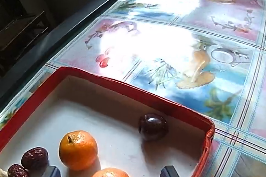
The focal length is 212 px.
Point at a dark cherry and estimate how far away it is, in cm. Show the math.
Position in the image: (152, 126)
Opposite edges: (139, 133), (165, 120)
Size in the image = √((165 - 139)² + (133 - 120)²) = 29 px
Physical size ≈ 2.5 cm
Distance from the camera = focal length · physical size / size in the image = 212 · 2.5 / 29 = 18.3 cm
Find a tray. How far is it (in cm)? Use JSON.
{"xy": [209, 132], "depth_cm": 15.2}
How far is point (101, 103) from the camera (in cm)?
23.7
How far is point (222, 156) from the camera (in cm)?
16.6
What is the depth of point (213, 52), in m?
0.24
